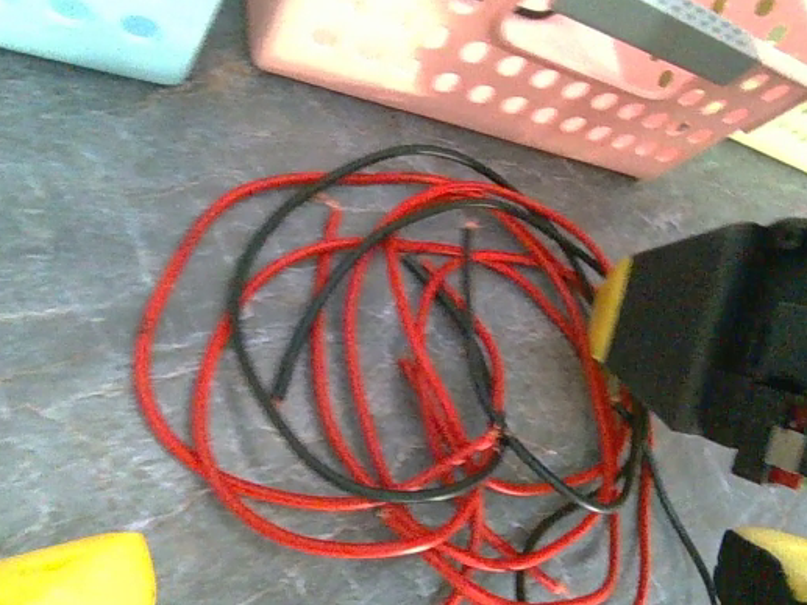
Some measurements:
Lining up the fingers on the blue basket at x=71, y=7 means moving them 3.2 inches to the left and 3.1 inches up.
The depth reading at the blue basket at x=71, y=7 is 5.4 inches.
